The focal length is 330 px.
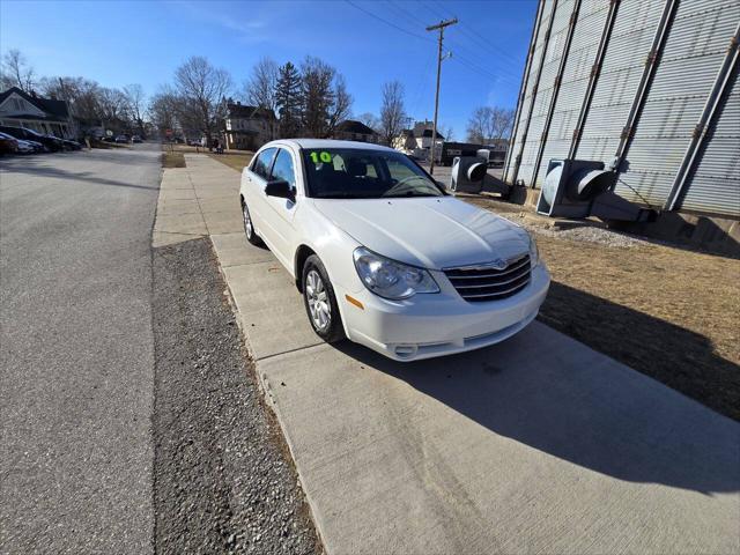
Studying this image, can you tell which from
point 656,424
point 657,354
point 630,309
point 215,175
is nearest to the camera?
point 656,424

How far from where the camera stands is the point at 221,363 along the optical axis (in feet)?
8.58

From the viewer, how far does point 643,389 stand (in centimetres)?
246

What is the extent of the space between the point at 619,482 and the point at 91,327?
412cm

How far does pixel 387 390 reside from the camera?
2352mm

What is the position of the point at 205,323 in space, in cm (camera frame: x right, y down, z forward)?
(-158, 44, 317)

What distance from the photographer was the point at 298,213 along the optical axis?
304 cm

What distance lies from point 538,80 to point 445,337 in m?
13.8

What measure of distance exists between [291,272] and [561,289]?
3.29 meters

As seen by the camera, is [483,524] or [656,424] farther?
[656,424]

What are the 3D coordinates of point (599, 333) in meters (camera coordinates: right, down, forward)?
(2.21, 0.54, 3.18)

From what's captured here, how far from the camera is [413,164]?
409 cm

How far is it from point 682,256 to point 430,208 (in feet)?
18.8

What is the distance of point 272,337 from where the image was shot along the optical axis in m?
2.88

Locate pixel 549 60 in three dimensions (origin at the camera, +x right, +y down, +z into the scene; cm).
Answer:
(621, -749, 1141)

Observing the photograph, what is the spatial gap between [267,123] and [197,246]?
64.8 m

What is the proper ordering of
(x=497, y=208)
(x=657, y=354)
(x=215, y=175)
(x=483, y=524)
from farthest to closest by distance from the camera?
(x=215, y=175) → (x=497, y=208) → (x=657, y=354) → (x=483, y=524)

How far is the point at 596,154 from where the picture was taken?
30.5 feet

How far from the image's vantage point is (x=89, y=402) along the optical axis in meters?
2.18

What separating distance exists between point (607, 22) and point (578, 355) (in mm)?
10614

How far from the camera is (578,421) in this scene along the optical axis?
216cm

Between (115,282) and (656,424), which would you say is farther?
(115,282)

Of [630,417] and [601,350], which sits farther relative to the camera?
[601,350]
